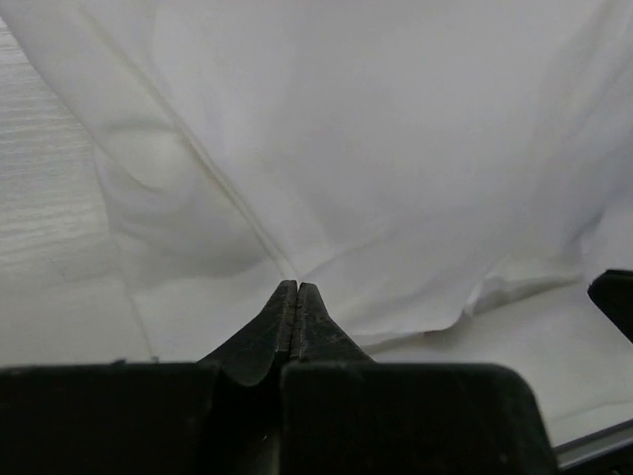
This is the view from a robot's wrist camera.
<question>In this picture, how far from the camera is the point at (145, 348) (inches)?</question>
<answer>7.1 inches</answer>
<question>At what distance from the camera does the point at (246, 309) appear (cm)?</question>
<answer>18.6 centimetres</answer>
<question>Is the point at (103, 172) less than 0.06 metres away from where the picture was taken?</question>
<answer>no</answer>
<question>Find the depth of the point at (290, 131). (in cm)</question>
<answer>15.5 centimetres</answer>
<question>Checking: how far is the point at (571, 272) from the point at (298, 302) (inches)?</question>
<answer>8.0 inches</answer>
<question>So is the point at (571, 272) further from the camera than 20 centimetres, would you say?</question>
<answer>yes</answer>
